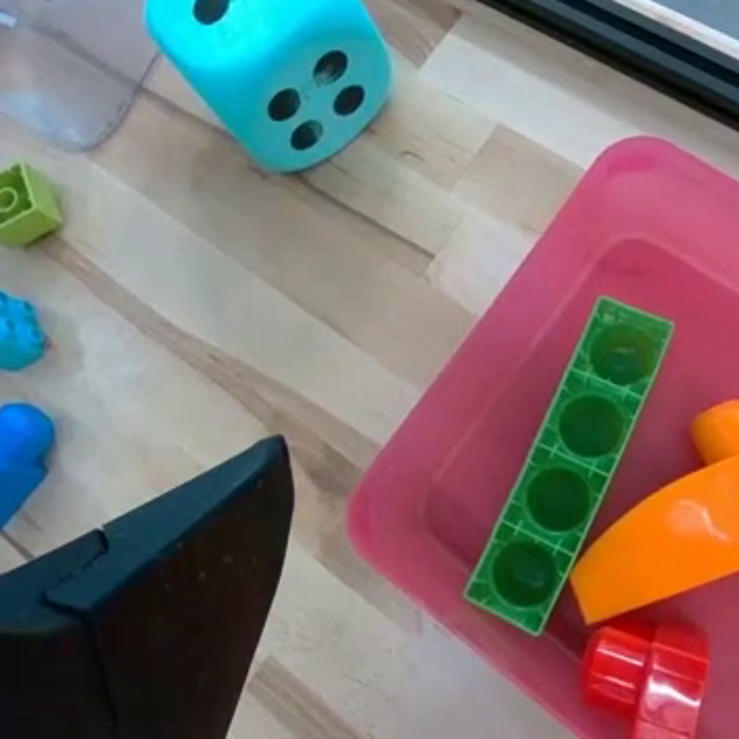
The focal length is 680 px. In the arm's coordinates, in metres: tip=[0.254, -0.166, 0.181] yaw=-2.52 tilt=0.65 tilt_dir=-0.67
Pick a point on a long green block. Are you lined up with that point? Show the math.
Long green block: pixel (568, 468)
Spot straight below the gripper: (584, 513)
Error right in the image ≈ -0.005 m
Error up in the image ≈ 0.017 m
Image right, in the arm's axes = (cos(yaw), sin(yaw)) = (cos(-2.52), sin(-2.52)) = (-0.813, -0.582)
Image up, in the arm's axes = (-sin(yaw), cos(yaw)) = (0.582, -0.813)
Move = error right · image right + error up · image up = -0.005 · (-0.813, -0.582) + 0.017 · (0.582, -0.813) = (0.014, -0.011) m
New position = tip + move = (0.254, -0.166) + (0.014, -0.011) = (0.268, -0.177) m
Length of the move = √(0.014² + (-0.011)²) = 0.018 m
Lined up (within 0.02 m)? 0.018 < 0.02, so yes
